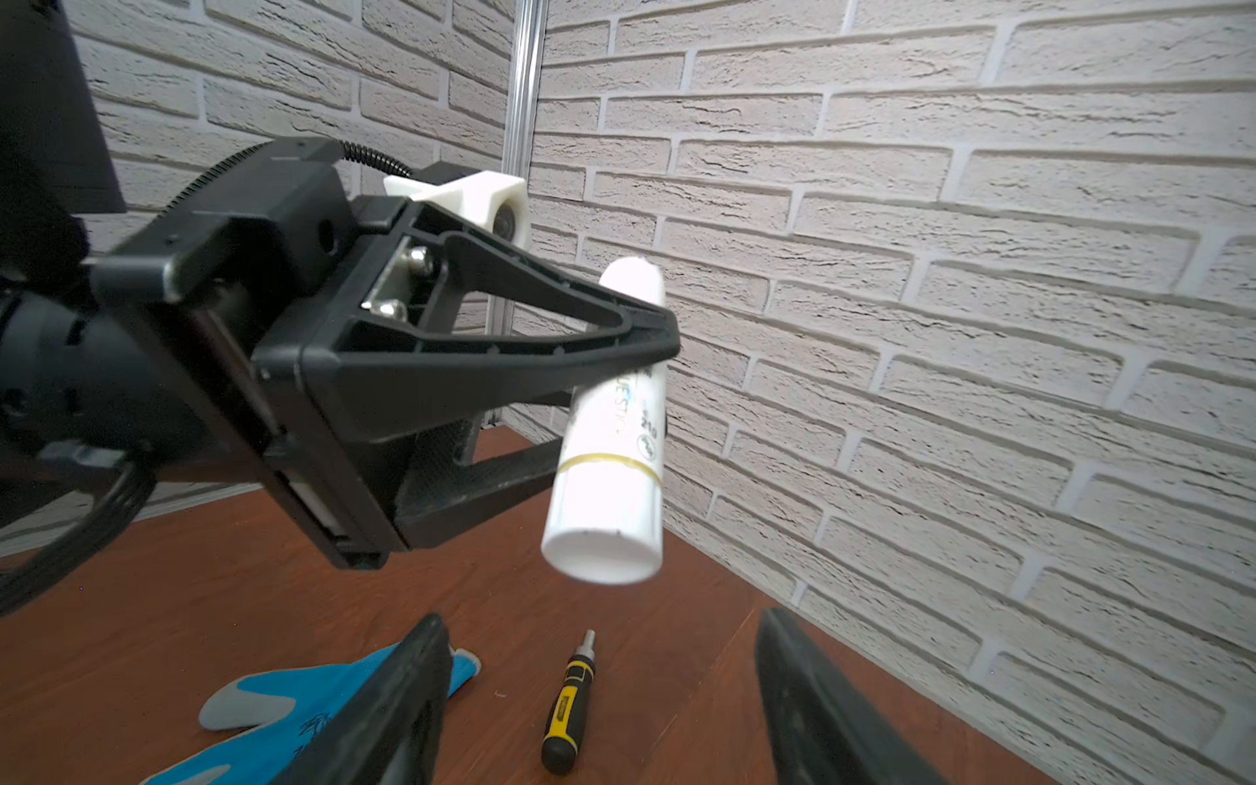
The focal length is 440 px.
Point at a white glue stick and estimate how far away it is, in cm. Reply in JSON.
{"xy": [604, 524], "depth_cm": 8.4}
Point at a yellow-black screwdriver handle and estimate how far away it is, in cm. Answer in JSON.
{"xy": [564, 729], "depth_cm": 32.5}
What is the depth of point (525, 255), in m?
0.123
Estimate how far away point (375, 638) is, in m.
0.394
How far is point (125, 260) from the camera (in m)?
0.070
